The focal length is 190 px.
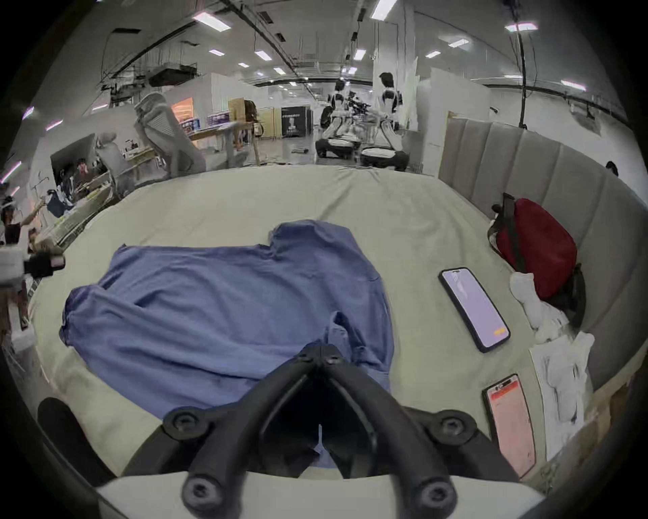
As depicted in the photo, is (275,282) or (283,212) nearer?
(275,282)

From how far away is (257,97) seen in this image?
202.21 inches

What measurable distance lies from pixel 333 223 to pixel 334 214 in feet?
0.140

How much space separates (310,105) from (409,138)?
4776mm

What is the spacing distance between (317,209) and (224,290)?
30.0cm

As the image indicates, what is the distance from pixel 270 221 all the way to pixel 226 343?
293 millimetres

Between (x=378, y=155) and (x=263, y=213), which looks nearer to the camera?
(x=263, y=213)

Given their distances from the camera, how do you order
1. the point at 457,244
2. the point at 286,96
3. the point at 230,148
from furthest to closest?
the point at 286,96 > the point at 230,148 > the point at 457,244

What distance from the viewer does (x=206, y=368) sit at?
0.164m

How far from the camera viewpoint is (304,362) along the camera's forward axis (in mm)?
83

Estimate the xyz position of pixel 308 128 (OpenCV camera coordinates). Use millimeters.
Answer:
(-571, -4769, 5923)

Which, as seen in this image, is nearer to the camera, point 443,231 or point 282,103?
point 443,231

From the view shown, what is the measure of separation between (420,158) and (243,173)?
2.678 meters

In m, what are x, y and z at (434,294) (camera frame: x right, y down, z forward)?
(0.175, 0.054, 0.269)

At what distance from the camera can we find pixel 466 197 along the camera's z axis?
1.990 ft

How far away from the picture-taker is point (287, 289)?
0.858ft

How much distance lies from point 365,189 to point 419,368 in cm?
54.2

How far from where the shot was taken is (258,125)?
5.297 ft

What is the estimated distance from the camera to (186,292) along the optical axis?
0.246m

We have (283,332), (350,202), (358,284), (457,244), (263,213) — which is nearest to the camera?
(283,332)

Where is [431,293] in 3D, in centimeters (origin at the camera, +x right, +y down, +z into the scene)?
(16.8, 5.3, 27.0)

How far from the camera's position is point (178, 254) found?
314 millimetres

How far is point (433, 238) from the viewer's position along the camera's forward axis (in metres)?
0.383
